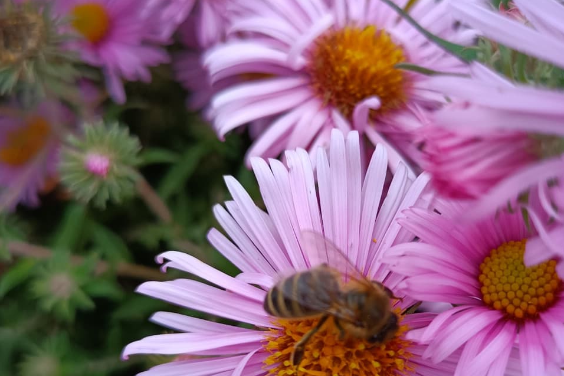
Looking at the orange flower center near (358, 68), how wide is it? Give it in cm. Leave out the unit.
1.2
